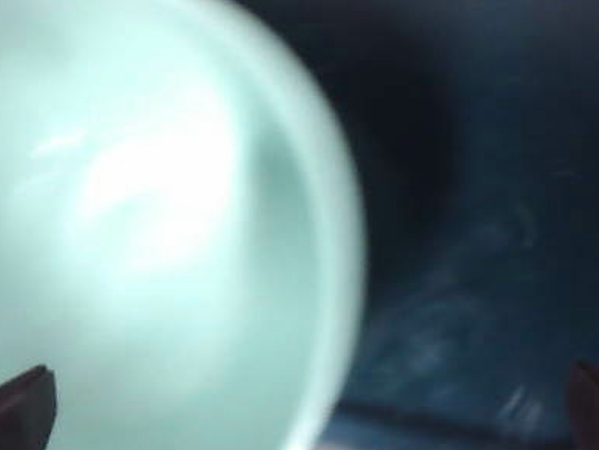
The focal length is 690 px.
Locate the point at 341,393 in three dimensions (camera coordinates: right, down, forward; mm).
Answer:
(11, 43, 178)

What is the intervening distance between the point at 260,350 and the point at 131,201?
5.4 centimetres

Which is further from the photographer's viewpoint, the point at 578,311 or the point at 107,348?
the point at 107,348

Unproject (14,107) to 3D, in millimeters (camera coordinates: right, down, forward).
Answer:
(-68, -28, 167)

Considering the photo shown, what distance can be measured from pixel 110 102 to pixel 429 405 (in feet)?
0.355

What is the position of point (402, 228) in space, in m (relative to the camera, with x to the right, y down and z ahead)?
(0.026, 0.001, 0.175)

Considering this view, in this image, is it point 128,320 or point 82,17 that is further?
point 128,320

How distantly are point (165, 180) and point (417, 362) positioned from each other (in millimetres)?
79

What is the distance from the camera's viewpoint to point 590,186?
0.544 ft

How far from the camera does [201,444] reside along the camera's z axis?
0.153m

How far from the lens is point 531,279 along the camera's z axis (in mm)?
168

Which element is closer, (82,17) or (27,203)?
(82,17)

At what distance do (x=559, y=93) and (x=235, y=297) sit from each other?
9.5 centimetres

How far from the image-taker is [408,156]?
0.176 meters

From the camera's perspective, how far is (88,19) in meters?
0.147

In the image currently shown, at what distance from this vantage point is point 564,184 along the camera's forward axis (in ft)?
0.548

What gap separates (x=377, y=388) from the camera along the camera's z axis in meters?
0.176

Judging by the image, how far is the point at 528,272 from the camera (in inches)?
6.63

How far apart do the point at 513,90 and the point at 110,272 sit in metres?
0.115

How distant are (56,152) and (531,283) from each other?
0.124 meters

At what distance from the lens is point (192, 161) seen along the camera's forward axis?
0.581 feet
